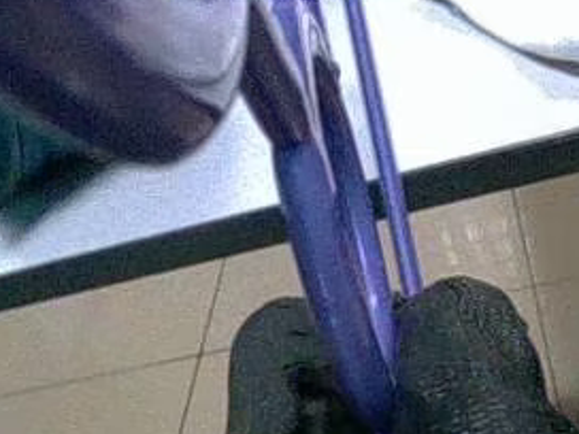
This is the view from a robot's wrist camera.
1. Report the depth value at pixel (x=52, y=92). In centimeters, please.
4.2 centimeters.
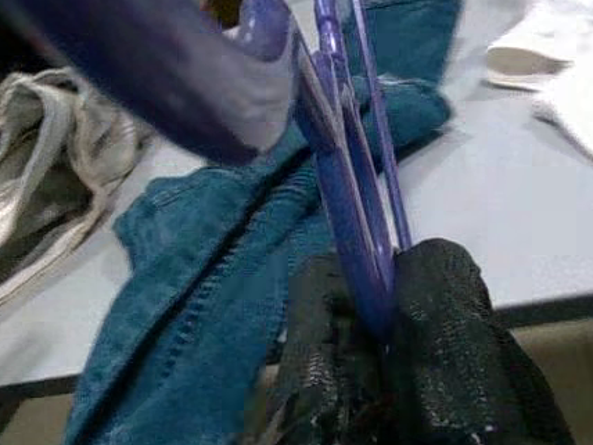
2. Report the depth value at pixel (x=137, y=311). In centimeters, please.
28.7 centimeters.
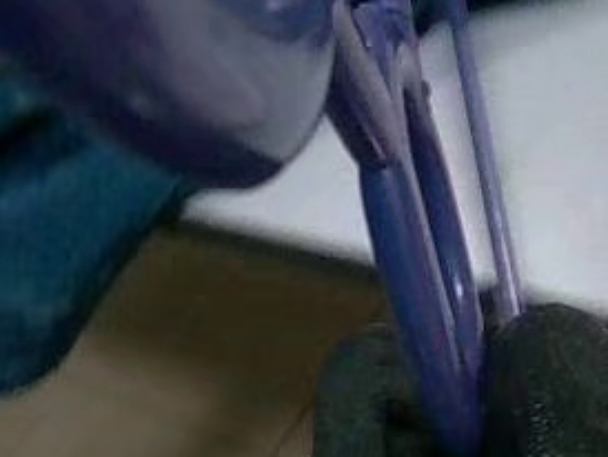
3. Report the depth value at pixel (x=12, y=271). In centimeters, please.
28.4 centimeters.
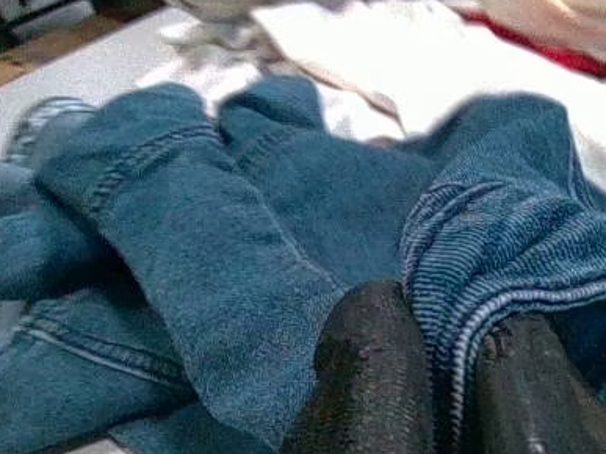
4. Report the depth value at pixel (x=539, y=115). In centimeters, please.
16.8 centimeters.
